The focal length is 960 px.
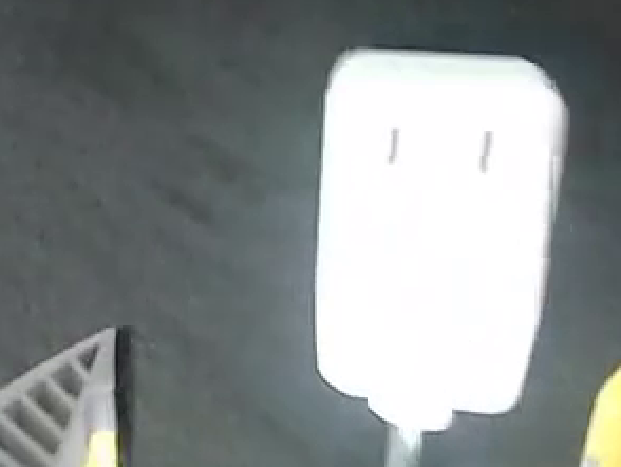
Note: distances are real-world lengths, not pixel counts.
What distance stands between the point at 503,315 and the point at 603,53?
40mm

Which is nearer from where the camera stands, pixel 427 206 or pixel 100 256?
pixel 427 206

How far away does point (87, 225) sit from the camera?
161 mm

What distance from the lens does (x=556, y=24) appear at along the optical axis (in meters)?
0.14

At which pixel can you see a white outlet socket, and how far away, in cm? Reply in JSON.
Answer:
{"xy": [436, 235], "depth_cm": 14.2}

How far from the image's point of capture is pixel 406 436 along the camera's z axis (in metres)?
0.17

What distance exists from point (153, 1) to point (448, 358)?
0.231 ft

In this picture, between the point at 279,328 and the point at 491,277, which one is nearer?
the point at 491,277

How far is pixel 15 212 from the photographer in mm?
161

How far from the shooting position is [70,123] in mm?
155

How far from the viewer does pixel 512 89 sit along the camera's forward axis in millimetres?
136

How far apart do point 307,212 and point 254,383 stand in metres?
0.03

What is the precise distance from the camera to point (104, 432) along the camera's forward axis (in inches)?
4.43

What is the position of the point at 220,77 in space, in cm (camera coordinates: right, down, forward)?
(-1.4, -2.5, 15.0)

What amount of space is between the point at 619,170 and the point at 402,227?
34 millimetres

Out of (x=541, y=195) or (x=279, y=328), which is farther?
(x=279, y=328)

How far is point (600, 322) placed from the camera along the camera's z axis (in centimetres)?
15.8

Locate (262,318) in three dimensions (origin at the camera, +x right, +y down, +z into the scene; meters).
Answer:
(-0.008, 0.014, 0.163)
